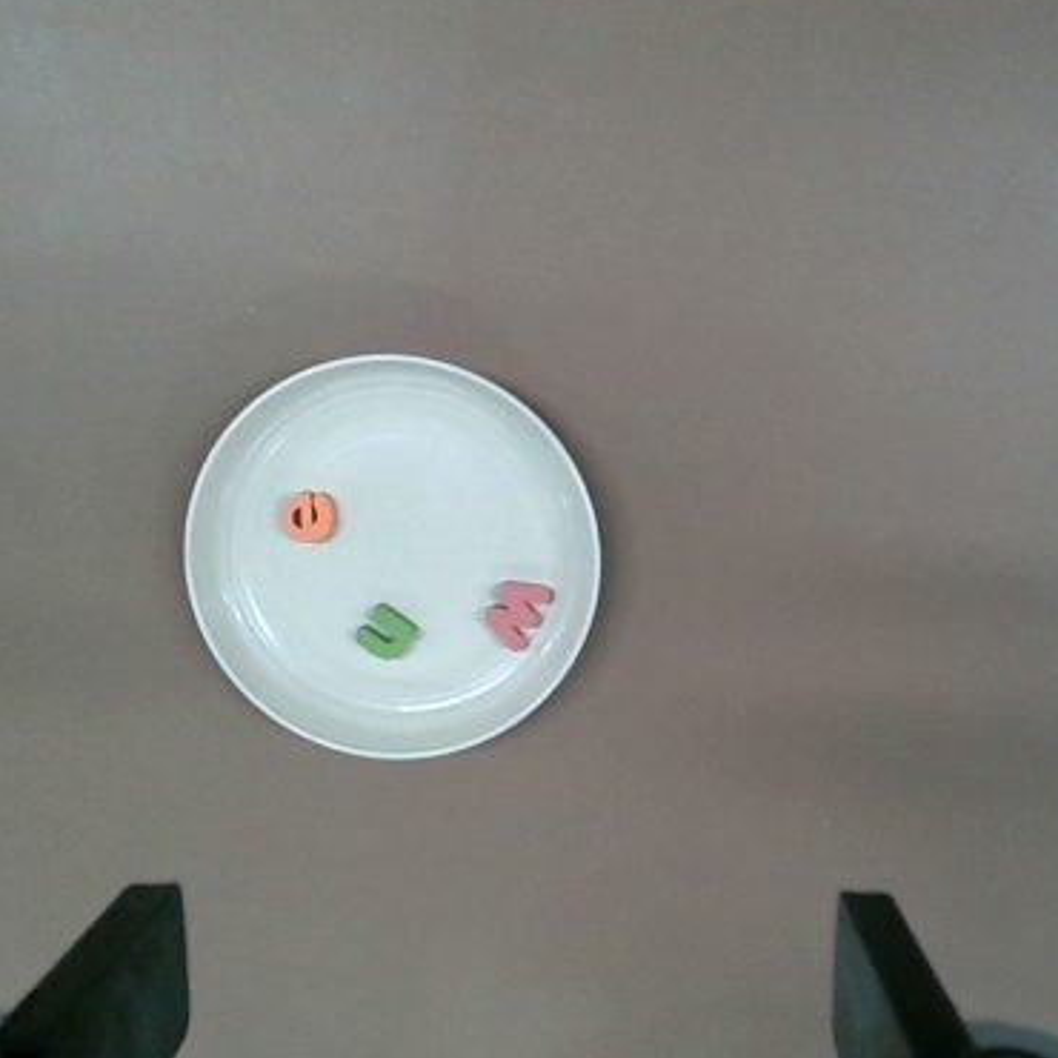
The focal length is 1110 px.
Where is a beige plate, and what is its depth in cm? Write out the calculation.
Pixel: (261, 639)
Opposite edges: (184, 557), (601, 557)
Span in pixels = 601 − 184 = 417 px
Real span ≈ 20.0 cm
Distance = focal length × real span / span in pixels = 1110 × 20.0 / 417 = 53.2 cm
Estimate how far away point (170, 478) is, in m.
0.55
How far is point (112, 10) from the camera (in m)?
0.51
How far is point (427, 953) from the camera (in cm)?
59.3
